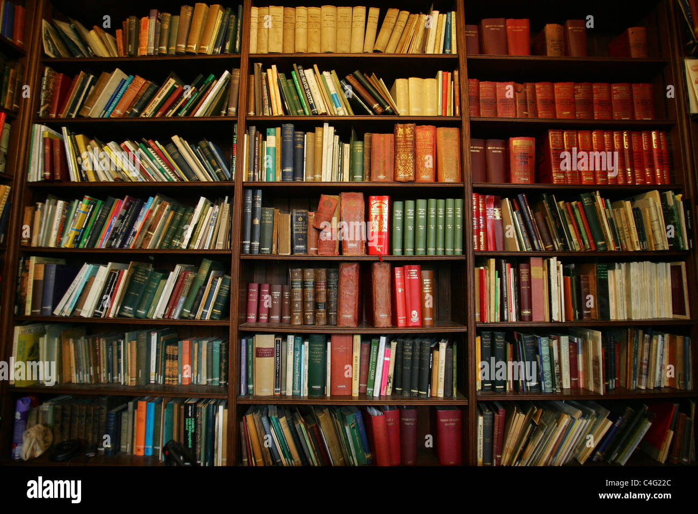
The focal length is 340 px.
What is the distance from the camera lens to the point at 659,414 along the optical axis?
1.71 meters

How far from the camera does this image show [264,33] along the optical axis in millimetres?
1743

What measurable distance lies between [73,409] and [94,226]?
92 centimetres

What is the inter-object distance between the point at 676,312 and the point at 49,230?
321cm

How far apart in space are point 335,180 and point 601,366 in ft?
5.16

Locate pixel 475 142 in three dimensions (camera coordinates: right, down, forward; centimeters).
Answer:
(66, -60, 177)

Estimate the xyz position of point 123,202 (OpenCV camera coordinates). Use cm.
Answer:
(-117, -28, 175)

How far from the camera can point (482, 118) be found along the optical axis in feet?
5.57

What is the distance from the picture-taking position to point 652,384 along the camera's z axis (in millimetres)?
1666

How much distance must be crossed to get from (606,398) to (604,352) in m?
0.21

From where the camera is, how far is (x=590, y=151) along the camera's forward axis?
5.70 feet

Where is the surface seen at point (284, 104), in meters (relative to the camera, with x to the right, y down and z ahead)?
(-0.33, -0.79, 1.77)

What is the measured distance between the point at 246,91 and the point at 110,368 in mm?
1566

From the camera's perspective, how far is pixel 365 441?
1.65 m

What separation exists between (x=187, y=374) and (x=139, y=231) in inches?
30.3

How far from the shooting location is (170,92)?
5.79 ft

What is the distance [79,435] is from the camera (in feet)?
5.48

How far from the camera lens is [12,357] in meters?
1.66
